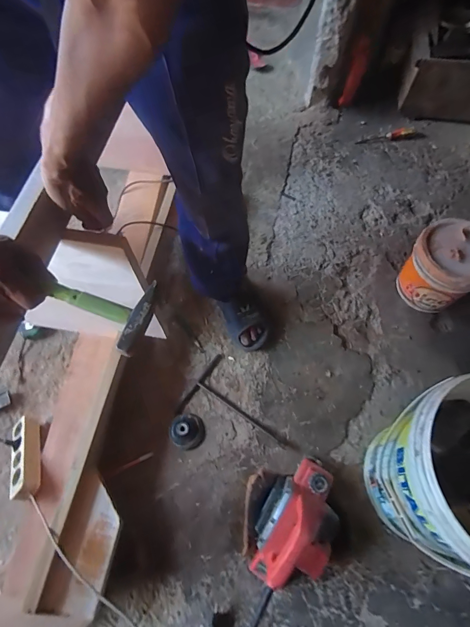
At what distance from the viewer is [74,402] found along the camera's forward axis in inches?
34.47

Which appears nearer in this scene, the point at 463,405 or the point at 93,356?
the point at 463,405

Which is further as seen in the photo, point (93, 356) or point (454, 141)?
point (454, 141)

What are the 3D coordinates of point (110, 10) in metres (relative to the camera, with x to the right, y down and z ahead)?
(-0.102, -0.248, 0.290)

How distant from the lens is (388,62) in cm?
135.4

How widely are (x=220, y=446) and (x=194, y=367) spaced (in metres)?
0.218

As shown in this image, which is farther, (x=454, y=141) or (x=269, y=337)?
(x=454, y=141)

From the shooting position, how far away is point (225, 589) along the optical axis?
753 mm

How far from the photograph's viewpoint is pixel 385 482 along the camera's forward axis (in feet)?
2.251

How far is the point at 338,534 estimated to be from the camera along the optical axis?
30.12 inches

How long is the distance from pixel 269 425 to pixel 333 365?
241mm

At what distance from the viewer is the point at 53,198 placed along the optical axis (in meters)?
0.486

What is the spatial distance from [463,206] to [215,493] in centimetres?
119.0

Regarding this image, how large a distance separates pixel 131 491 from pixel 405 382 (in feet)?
2.480

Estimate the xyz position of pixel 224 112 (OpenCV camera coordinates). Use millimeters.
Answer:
(-15, -284, 501)

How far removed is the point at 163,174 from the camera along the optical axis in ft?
3.924

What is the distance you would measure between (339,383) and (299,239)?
480 mm

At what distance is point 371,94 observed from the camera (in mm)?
1404

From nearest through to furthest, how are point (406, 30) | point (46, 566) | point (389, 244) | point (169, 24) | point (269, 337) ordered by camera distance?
1. point (169, 24)
2. point (46, 566)
3. point (269, 337)
4. point (389, 244)
5. point (406, 30)

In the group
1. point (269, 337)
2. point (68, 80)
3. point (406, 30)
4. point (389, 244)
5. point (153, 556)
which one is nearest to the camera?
point (68, 80)

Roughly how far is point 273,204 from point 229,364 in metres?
0.582

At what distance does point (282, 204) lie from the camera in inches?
47.76

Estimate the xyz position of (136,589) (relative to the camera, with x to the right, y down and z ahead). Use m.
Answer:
(-0.210, 0.588, 0.755)
